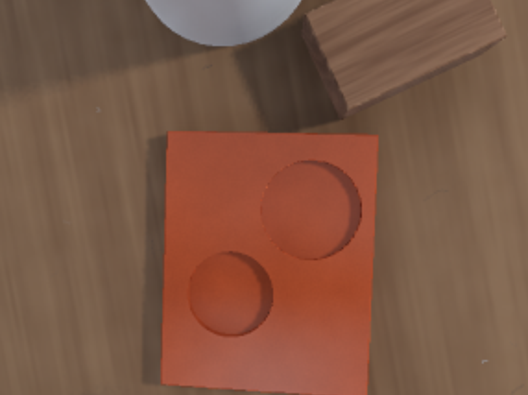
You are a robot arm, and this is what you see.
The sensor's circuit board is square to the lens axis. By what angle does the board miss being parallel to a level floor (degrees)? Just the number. 2
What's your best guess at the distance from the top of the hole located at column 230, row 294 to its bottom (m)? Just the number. 0.005
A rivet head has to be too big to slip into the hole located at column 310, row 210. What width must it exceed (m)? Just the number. 0.040
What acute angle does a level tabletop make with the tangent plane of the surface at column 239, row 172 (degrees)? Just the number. 0
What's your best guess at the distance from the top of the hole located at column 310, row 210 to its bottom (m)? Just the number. 0.004
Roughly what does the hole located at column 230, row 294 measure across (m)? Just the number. 0.035
